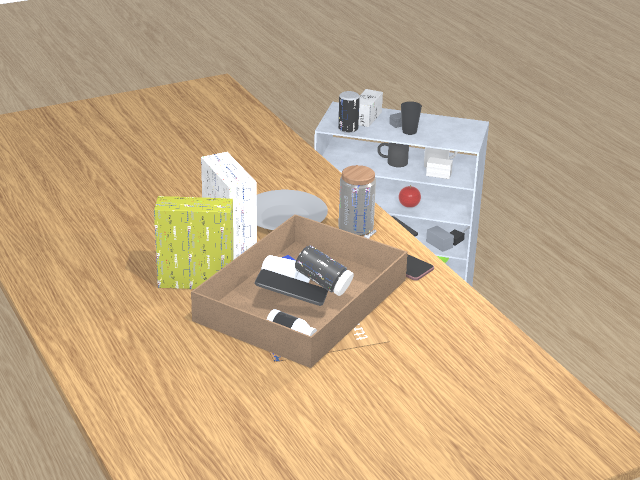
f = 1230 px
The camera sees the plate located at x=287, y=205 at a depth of 3.1 m.
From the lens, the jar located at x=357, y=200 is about 2.9 m away.
